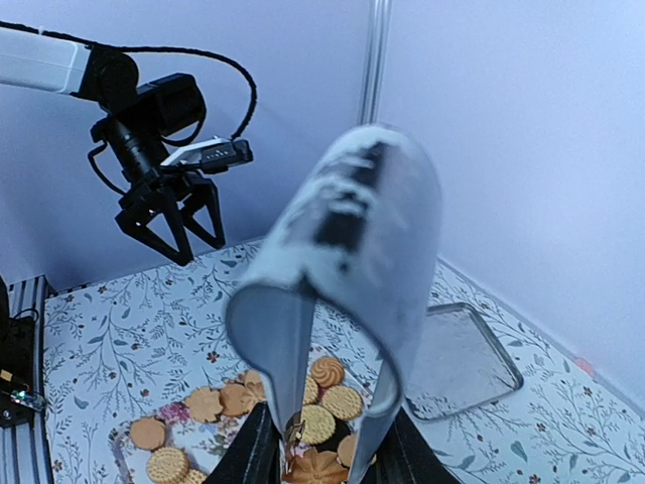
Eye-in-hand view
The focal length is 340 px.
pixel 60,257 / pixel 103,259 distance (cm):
8.7
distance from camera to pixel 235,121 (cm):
59.6
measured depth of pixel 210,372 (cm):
39.9
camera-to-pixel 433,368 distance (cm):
43.1
